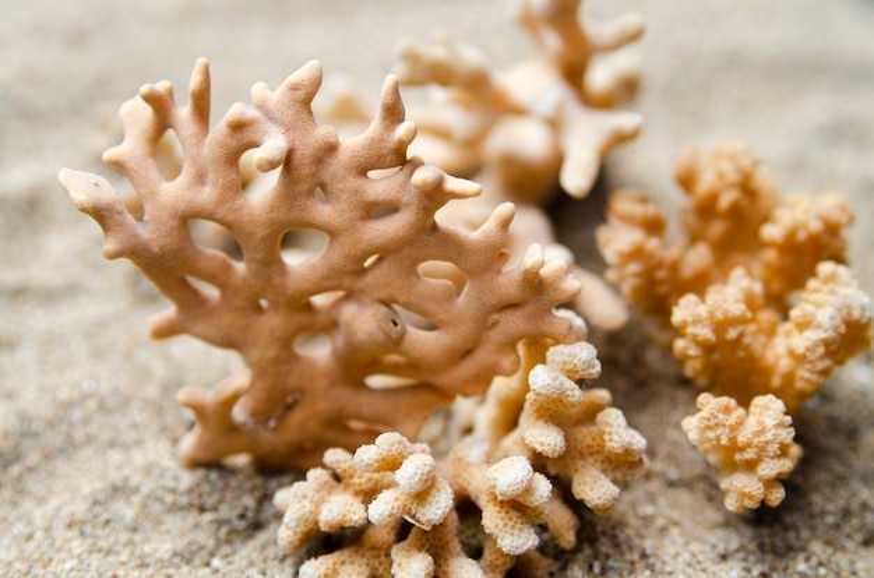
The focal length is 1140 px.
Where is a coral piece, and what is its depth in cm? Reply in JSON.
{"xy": [324, 295], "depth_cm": 18.3}
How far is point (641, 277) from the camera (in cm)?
19.9
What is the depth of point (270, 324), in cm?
18.0
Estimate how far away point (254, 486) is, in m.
0.193
